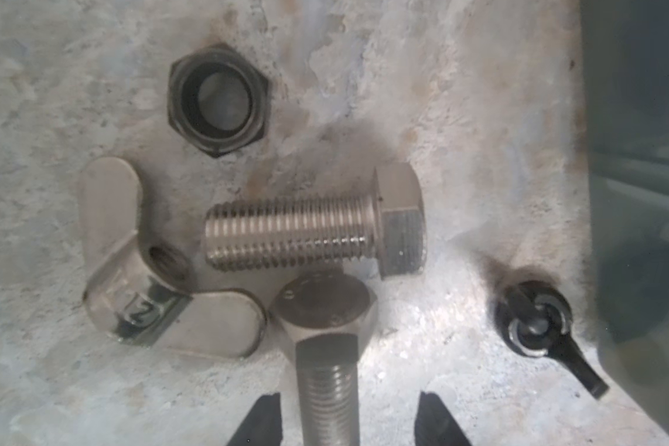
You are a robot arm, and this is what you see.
> In which direction, rightward or leftward from the camera, would a sideways sweep of the black wing nut at (539, 326) bring it into contact with the dark hex nut at (218, 100)?
leftward
> If this image loads line by line from the top down, which of the black wing nut at (539, 326) or the dark hex nut at (218, 100) appears on screen first?
the dark hex nut
> A person faces the camera. To push the black wing nut at (539, 326) toward the dark hex nut at (218, 100), which way should they slide it, their right or left?
right
> Does a rightward nudge carry the silver wing nut at (153, 283) away from the centre or toward the centre of the image?
toward the centre
> Suppose someone nudged the silver wing nut at (153, 283) farther from the gripper. In the camera's view, would it shift left or right?
left
> Which of the silver wing nut at (153, 283) or the dark hex nut at (218, 100) leaves more empty space between itself and the top of the image?
the silver wing nut
